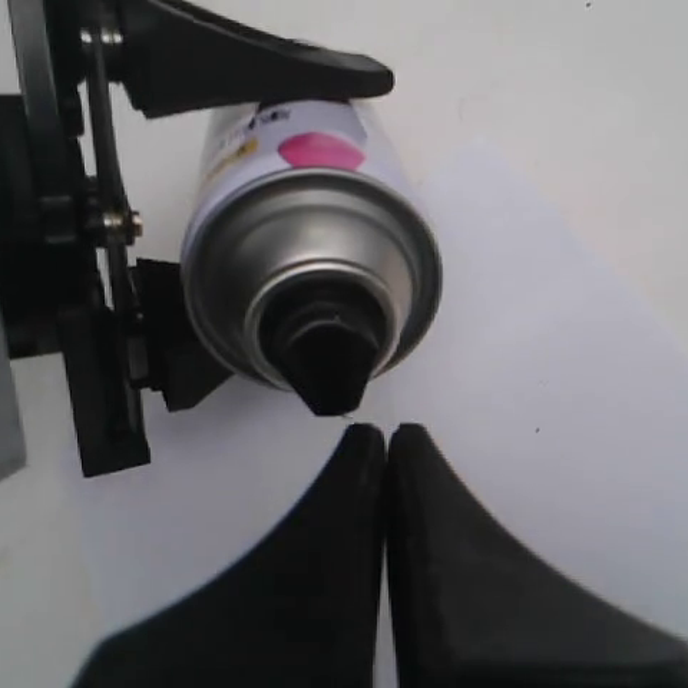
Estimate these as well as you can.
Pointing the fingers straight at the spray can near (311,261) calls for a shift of 1.4 cm to the left and 3.4 cm up.
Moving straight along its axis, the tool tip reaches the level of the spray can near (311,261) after 3.6 cm.
